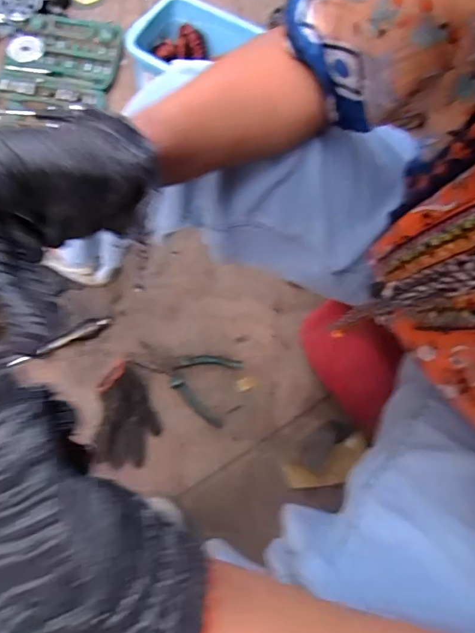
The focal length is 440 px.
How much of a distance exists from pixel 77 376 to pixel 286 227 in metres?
0.464

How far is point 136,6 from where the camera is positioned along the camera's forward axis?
929mm

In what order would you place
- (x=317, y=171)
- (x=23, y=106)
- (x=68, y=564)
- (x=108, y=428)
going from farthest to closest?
(x=23, y=106), (x=108, y=428), (x=317, y=171), (x=68, y=564)

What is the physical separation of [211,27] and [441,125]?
0.708m

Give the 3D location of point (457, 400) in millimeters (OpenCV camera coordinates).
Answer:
(149, 53, 378)

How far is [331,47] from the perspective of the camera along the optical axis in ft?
0.950

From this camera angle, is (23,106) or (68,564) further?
(23,106)

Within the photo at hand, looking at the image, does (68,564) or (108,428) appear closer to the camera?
(68,564)

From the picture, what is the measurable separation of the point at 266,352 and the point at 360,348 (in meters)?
0.247

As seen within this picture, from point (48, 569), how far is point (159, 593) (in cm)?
4.6

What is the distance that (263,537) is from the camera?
0.708m

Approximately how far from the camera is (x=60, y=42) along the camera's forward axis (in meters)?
0.819

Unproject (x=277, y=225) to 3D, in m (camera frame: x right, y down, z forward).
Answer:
(0.033, -0.093, 0.439)

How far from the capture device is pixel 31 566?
14.9 cm

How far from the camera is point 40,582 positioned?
0.151 meters

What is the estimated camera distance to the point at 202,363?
2.526ft

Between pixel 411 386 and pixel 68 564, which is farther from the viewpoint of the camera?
pixel 411 386

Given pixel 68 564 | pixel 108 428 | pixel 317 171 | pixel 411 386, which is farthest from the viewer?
pixel 108 428

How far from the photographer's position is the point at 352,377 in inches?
25.71

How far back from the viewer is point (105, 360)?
2.417ft

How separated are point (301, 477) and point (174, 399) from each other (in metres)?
0.221

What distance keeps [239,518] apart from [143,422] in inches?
7.51

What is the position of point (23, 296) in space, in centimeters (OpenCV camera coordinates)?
(-10.3, -1.0, 19.1)
